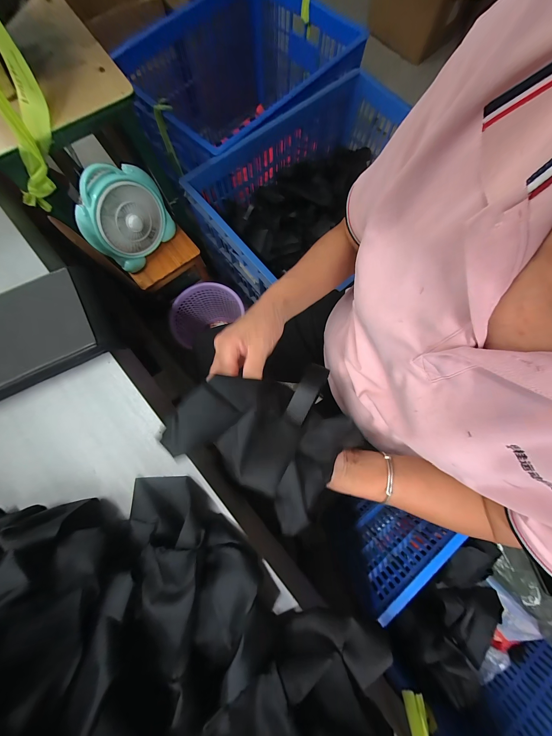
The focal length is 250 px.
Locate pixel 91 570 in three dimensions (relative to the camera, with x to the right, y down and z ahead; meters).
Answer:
(-0.212, 0.231, 0.294)

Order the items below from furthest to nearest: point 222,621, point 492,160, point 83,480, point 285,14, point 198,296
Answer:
point 285,14 > point 198,296 > point 83,480 > point 222,621 > point 492,160

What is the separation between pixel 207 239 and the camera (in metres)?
1.037

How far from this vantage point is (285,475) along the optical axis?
0.252 m

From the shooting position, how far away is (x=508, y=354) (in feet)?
0.540

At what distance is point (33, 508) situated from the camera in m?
0.354

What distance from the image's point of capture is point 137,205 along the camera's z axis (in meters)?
0.685

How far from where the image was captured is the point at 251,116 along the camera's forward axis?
1428 mm

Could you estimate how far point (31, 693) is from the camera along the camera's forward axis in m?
0.249

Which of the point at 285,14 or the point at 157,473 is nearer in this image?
the point at 157,473

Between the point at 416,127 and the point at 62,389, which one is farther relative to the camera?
the point at 62,389

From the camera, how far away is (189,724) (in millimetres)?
259

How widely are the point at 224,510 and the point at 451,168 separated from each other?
0.464 m

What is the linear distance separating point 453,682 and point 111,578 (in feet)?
2.178

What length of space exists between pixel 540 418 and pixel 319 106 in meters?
1.227

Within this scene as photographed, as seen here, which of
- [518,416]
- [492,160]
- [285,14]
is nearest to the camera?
[492,160]

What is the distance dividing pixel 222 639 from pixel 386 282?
0.455 m

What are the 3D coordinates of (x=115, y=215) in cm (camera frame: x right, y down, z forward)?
(-42.8, -40.9, 67.0)

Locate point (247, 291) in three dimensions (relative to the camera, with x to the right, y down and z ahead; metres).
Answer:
(-0.123, -0.334, 1.090)

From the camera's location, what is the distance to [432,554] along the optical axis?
1.718ft

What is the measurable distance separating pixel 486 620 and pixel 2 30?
1463 mm

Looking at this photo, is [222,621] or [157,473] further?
[157,473]

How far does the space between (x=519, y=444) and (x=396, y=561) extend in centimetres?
55.5
